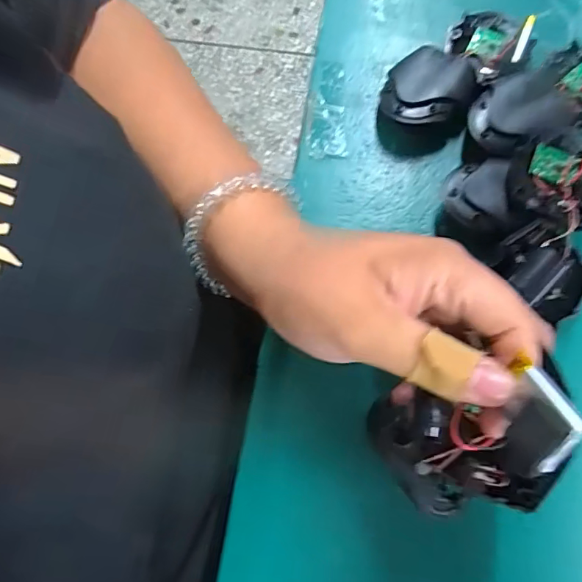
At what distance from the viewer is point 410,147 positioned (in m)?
0.287

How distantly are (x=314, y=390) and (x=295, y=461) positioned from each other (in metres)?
0.038

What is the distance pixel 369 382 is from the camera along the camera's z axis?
0.240 meters

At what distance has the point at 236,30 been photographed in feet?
3.934

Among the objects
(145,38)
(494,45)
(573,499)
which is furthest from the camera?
(494,45)

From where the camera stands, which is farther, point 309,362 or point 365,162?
point 365,162

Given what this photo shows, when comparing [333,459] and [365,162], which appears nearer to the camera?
[333,459]

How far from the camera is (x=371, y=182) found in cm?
28.4

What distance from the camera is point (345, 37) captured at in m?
0.309

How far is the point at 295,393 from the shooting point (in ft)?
0.817

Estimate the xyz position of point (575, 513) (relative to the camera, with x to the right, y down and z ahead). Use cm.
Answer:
(14.1, 10.9, 23.1)

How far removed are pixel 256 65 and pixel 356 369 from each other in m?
1.153

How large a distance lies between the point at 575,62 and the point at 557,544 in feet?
0.911

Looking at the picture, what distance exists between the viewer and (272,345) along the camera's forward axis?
242 millimetres

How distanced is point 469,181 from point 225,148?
0.436 feet

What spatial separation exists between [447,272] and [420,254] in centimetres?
1.2

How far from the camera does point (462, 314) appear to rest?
6.61 inches

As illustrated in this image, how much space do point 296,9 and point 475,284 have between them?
1295mm

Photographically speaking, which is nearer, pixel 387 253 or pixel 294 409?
pixel 387 253

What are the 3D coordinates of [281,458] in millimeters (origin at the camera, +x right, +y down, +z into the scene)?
(-4, 86, 252)

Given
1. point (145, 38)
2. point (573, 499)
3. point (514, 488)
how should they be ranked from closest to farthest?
point (514, 488), point (573, 499), point (145, 38)

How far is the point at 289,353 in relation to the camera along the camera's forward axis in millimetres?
243

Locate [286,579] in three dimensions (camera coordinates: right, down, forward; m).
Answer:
(-0.001, 0.138, 0.240)
